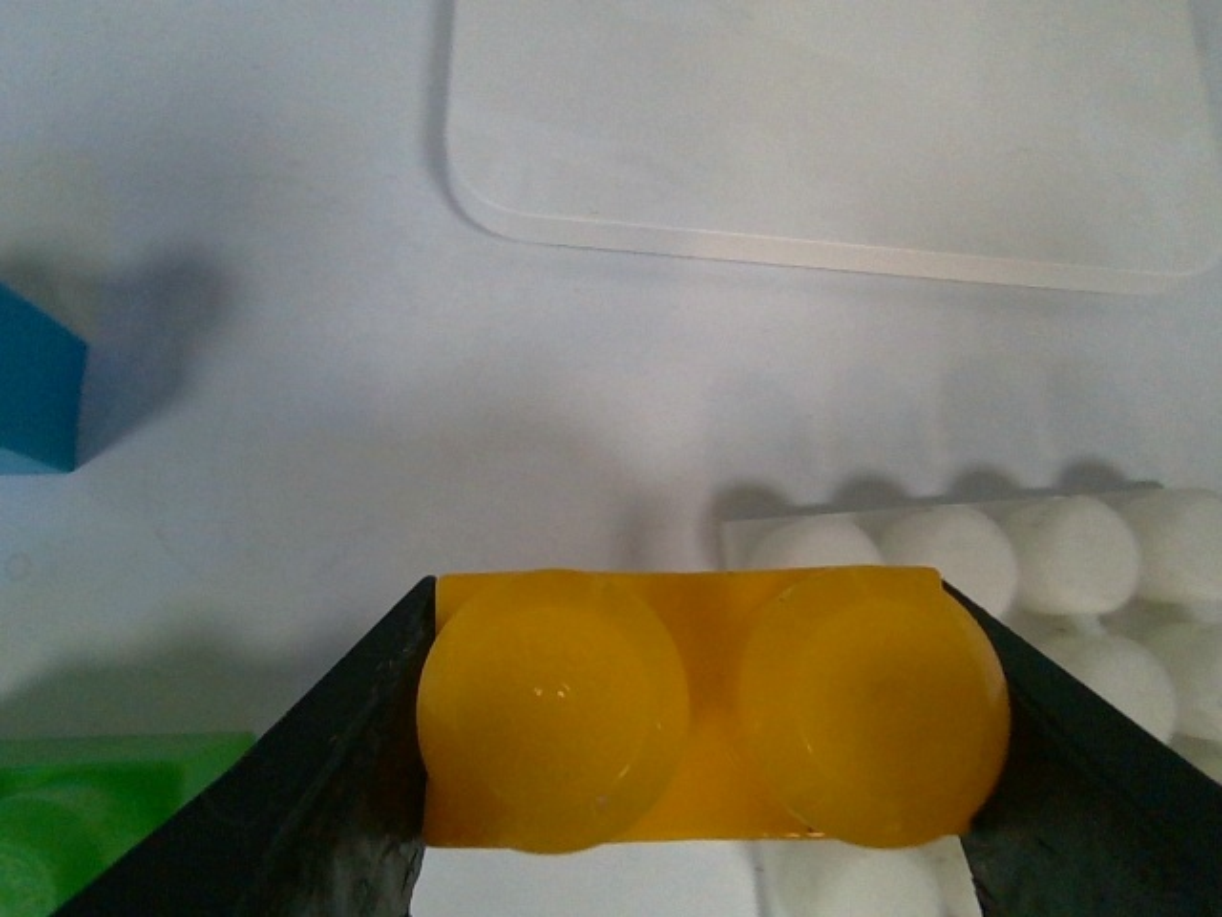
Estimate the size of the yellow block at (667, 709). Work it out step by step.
Physical span ≈ 5.8 cm
Endpoints: (418, 713), (1006, 705)
Span in the image = √((1006 − 418)² + (713 − 705)²) = 588 px
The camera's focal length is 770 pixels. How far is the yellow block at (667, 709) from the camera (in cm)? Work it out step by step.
Depth = focal length × physical span ÷ span in the image = 770 × 5.8 ÷ 588 = 7.6 cm
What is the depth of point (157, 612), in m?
0.161
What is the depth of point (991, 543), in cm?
17.5
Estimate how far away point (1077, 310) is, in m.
0.223
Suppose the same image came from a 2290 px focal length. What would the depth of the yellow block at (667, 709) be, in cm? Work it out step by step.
Depth = focal length × physical span ÷ span in the image = 2290 × 5.8 ÷ 588 = 22.6 cm
